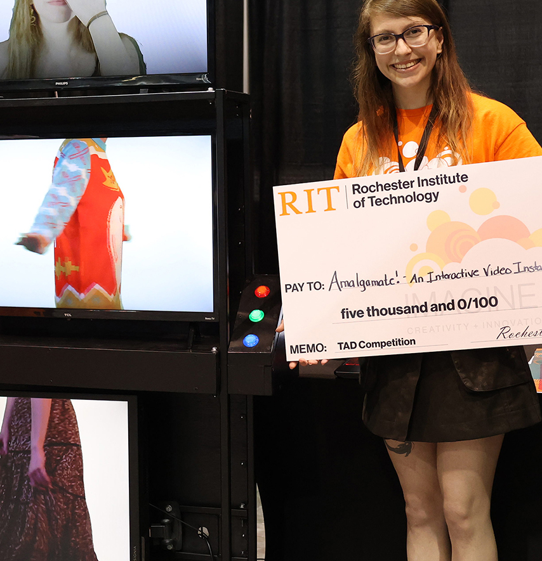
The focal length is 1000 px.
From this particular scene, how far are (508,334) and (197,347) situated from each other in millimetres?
649

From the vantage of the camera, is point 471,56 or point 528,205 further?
point 471,56

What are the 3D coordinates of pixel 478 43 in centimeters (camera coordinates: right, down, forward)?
(69, -80, 335)

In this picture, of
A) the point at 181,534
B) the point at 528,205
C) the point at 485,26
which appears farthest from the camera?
the point at 485,26

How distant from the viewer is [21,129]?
7.91 feet

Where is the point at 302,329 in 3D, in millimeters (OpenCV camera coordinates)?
(62, 98, 2044)

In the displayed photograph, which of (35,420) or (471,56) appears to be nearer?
(35,420)

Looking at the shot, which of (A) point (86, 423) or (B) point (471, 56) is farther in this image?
(B) point (471, 56)

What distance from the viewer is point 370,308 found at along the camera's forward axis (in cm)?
203

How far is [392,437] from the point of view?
2079 millimetres

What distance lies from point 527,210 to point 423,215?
200 millimetres

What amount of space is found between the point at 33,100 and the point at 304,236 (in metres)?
0.68

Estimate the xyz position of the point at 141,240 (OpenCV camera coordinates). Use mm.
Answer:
(-283, -88, 2166)

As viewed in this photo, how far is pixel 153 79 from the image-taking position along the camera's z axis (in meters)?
2.18

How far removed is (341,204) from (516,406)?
53 cm

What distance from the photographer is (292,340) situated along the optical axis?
2.05 meters

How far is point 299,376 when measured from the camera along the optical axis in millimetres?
2480

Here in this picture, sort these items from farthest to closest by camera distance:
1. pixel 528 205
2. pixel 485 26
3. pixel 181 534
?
pixel 485 26 → pixel 181 534 → pixel 528 205

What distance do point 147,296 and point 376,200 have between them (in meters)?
0.54

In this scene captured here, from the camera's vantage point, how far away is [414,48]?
6.60 feet

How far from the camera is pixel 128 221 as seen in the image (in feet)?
7.11

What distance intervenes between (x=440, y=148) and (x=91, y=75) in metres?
0.80

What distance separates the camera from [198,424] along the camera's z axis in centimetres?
244
